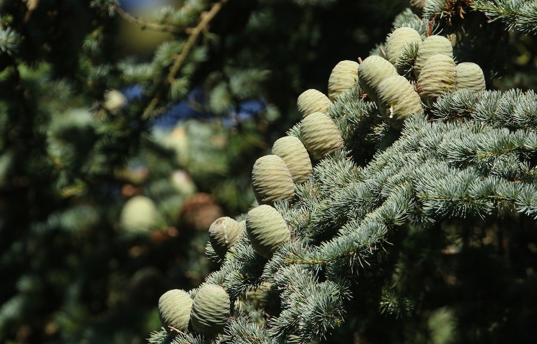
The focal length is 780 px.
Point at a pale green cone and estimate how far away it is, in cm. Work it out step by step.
Pixel: (398, 100)
Edge pixels: (394, 75), (401, 127)
Apparent size = √((401 − 394)² + (127 − 75)²) = 52 px
Actual size ≈ 6.7 cm
Depth = focal length × actual size ÷ apparent size = 780 × 6.7 ÷ 52 = 100.5 cm
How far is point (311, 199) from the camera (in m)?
1.003
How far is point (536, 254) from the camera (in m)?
1.323
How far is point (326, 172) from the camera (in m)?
1.010
